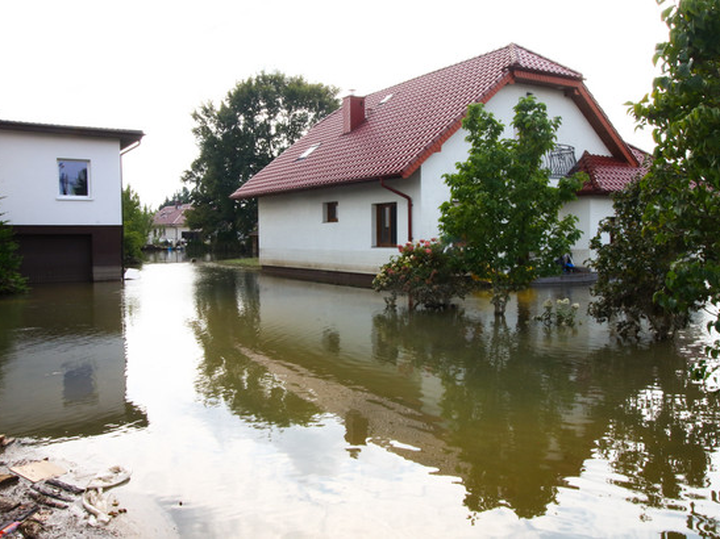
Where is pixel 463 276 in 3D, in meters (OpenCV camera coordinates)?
(2.06, 0.14, 12.37)

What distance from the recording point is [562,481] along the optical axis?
14.2 feet

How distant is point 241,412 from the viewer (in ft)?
19.7

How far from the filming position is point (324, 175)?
2026 cm

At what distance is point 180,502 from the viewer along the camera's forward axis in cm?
414

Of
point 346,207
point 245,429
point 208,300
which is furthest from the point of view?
point 346,207

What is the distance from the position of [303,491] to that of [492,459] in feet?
4.83

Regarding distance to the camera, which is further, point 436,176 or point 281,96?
point 281,96

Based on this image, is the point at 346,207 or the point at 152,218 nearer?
the point at 346,207

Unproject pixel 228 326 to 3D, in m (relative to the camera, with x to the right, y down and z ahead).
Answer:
(-2.33, 1.01, 11.11)

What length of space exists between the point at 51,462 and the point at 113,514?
45.4 inches

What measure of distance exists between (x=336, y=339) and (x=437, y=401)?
3646 millimetres

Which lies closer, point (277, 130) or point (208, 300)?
point (208, 300)

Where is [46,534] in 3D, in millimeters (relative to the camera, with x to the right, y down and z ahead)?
(-1826, 1546, 3668)

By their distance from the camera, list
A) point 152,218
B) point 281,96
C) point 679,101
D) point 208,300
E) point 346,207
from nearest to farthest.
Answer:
1. point 679,101
2. point 208,300
3. point 346,207
4. point 281,96
5. point 152,218

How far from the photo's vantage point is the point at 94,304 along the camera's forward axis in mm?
14655

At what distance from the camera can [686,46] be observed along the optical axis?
3.34 metres

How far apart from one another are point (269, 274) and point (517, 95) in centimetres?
1166

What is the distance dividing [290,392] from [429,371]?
1791 millimetres

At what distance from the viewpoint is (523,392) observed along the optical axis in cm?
652

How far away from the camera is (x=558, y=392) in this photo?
6487 millimetres

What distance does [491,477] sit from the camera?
14.5 feet

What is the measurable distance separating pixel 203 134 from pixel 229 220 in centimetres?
616
